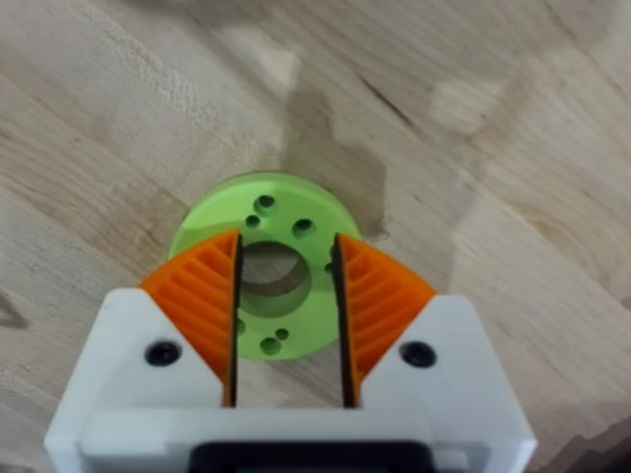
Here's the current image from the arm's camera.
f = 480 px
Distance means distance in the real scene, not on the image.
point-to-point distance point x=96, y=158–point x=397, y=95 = 13.3 cm.
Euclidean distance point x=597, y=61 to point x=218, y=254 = 17.3 cm.
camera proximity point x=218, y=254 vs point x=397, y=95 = Point x=218, y=254.
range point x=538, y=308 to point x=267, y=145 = 15.6 cm.
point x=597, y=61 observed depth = 20.4 cm.
